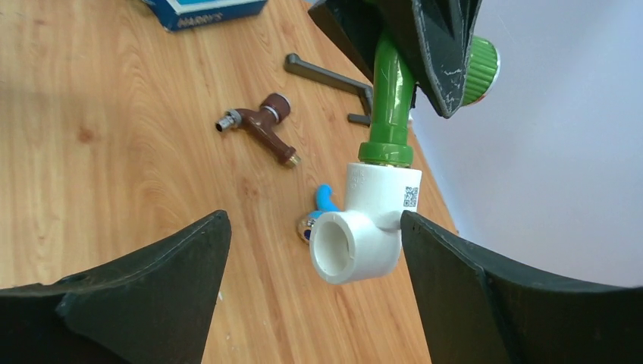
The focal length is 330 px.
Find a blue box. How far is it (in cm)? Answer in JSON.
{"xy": [181, 14], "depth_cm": 40.3}
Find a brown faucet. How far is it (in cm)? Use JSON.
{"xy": [258, 121], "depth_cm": 41.2}
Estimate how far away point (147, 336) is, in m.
0.08
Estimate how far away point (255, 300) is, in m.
0.34
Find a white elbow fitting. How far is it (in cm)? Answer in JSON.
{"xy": [356, 236], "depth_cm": 14.6}
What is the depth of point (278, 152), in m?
0.42
